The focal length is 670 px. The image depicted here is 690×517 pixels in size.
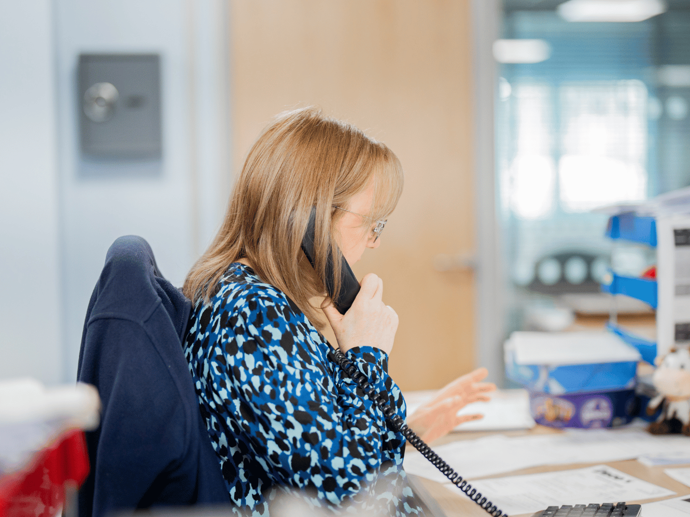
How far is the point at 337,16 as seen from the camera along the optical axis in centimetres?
263

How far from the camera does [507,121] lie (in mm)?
2725

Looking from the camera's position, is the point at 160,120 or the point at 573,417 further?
the point at 160,120

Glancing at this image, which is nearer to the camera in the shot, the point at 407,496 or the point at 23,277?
the point at 407,496

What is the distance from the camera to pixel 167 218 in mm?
2597

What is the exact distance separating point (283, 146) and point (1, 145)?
1.81 m

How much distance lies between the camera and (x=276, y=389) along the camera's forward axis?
868 millimetres

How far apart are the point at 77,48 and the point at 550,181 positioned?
1.93 metres

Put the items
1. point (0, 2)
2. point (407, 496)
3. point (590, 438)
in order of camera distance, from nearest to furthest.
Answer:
point (407, 496)
point (590, 438)
point (0, 2)

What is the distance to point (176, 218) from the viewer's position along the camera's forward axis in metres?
2.60

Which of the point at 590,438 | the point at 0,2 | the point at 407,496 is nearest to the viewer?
the point at 407,496

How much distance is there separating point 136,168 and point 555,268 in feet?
5.67

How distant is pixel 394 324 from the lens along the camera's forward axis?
118cm

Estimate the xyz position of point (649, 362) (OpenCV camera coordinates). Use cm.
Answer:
(70, 24, 152)

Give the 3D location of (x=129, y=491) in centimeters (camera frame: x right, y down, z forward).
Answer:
(-28, 30, 87)

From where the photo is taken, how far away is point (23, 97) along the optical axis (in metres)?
2.46

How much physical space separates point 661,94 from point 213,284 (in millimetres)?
2440

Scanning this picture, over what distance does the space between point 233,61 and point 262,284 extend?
1.83 m

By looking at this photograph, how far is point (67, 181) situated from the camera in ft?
8.38

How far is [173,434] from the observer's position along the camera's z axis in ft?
2.84

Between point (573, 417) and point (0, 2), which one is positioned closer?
point (573, 417)

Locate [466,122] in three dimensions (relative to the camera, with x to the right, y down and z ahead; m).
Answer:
(0.49, -0.55, 2.69)

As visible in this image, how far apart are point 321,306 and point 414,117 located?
1.67m
